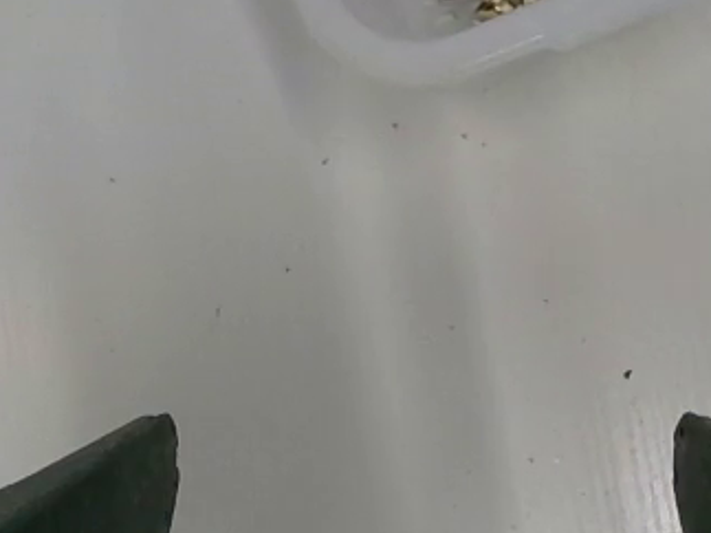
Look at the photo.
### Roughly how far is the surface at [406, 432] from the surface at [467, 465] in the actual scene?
2.7 cm

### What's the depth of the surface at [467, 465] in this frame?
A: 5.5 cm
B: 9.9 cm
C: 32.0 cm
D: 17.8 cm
C

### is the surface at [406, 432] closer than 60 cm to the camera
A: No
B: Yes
B

